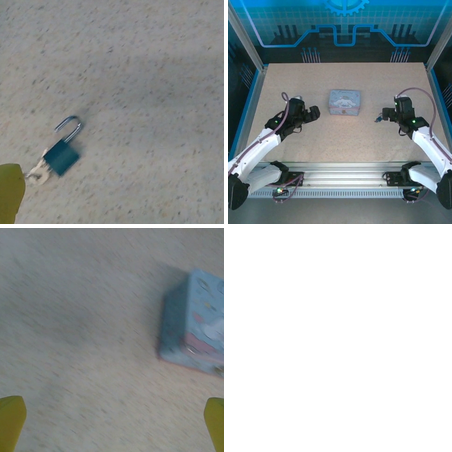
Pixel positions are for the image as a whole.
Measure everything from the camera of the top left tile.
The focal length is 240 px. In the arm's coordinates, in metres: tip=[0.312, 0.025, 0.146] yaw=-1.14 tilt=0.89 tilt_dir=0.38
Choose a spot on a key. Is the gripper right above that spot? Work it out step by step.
Key: at (36, 170)
Where the gripper would land: (133, 187)
Offset right in the image ≈ -0.089 m
Offset up in the image ≈ 0.013 m
Image right, in the arm's axes = (cos(yaw), sin(yaw)) = (cos(-1.14), sin(-1.14)) = (0.418, -0.909)
Image up, in the arm's axes = (-sin(yaw), cos(yaw)) = (0.909, 0.418)
Move = offset right · image right + offset up · image up = -0.089 · (0.418, -0.909) + 0.013 · (0.909, 0.418) = (-0.025, 0.086) m
Target = tip + move = (0.312, 0.025) + (-0.025, 0.086) = (0.287, 0.111) m
Length of the move = √((-0.025)² + 0.086²) = 0.090 m
Lined up (within 0.02 m)? 0.090 ≥ 0.02, so no
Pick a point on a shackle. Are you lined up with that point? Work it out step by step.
Shackle: at (69, 127)
Where the gripper would land: (133, 187)
Offset right in the image ≈ -0.063 m
Offset up in the image ≈ 0.054 m
Image right, in the arm's axes = (cos(yaw), sin(yaw)) = (cos(-1.14), sin(-1.14)) = (0.418, -0.909)
Image up, in the arm's axes = (-sin(yaw), cos(yaw)) = (0.909, 0.418)
Move = offset right · image right + offset up · image up = -0.063 · (0.418, -0.909) + 0.054 · (0.909, 0.418) = (0.023, 0.080) m
Target = tip + move = (0.312, 0.025) + (0.023, 0.080) = (0.335, 0.105) m
Length of the move = √(0.023² + 0.080²) = 0.083 m
Lined up (within 0.02 m)? 0.083 ≥ 0.02, so no
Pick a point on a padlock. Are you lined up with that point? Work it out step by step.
Padlock: at (62, 155)
Where the gripper would land: (133, 187)
Offset right in the image ≈ -0.064 m
Offset up in the image ≈ 0.025 m
Image right, in the arm's axes = (cos(yaw), sin(yaw)) = (cos(-1.14), sin(-1.14)) = (0.418, -0.909)
Image up, in the arm's axes = (-sin(yaw), cos(yaw)) = (0.909, 0.418)
Move = offset right · image right + offset up · image up = -0.064 · (0.418, -0.909) + 0.025 · (0.909, 0.418) = (-0.004, 0.069) m
Target = tip + move = (0.312, 0.025) + (-0.004, 0.069) = (0.308, 0.094) m
Length of the move = √((-0.004)² + 0.069²) = 0.069 m
Lined up (within 0.02 m)? 0.069 ≥ 0.02, so no
